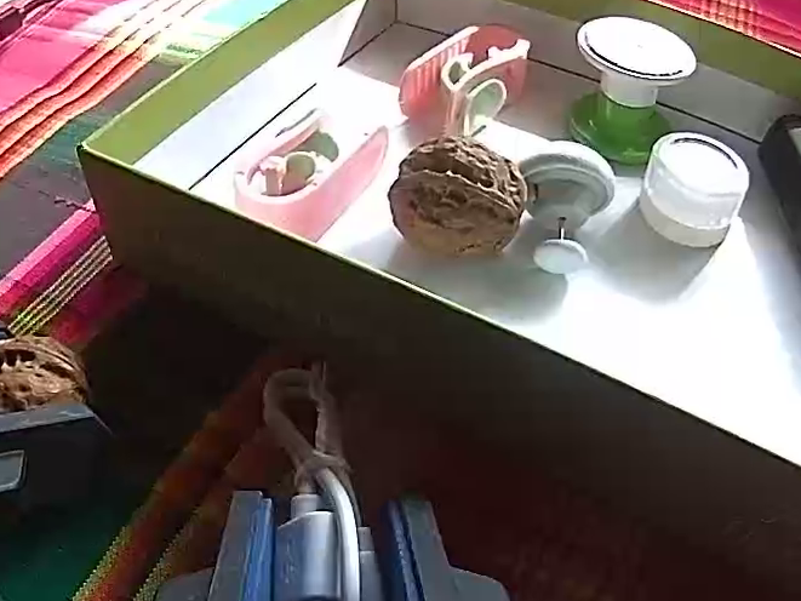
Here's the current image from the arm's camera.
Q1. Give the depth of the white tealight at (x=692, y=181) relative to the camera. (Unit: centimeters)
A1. 16.6 cm

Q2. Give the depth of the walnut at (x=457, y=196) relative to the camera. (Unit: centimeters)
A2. 15.7 cm

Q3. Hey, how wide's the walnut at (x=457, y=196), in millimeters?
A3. 29 mm

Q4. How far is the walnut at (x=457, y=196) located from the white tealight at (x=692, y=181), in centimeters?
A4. 6.4 cm

